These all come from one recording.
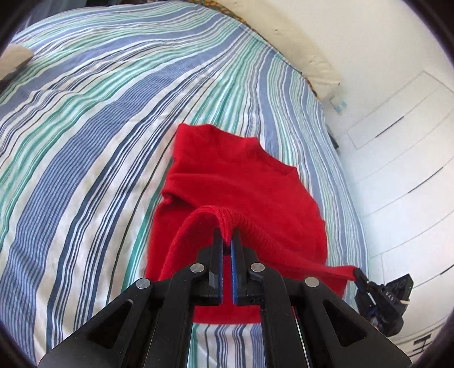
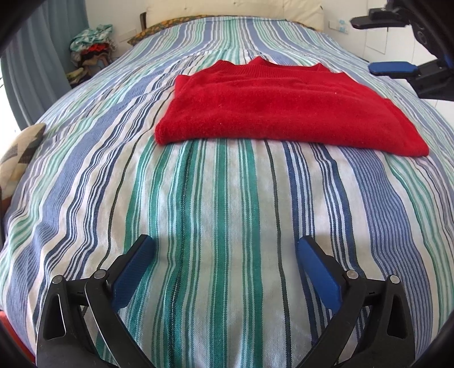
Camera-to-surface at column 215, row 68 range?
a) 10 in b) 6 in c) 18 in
a) 10 in
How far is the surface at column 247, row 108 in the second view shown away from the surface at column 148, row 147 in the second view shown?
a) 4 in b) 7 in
a) 4 in
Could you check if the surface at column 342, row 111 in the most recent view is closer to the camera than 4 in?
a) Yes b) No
b) No
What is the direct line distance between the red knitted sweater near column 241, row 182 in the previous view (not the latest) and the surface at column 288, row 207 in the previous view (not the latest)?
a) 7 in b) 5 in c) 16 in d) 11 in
b) 5 in
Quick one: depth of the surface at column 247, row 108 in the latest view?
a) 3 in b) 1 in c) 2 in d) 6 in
d) 6 in
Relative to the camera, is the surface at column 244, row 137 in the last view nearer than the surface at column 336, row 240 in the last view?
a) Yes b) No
b) No
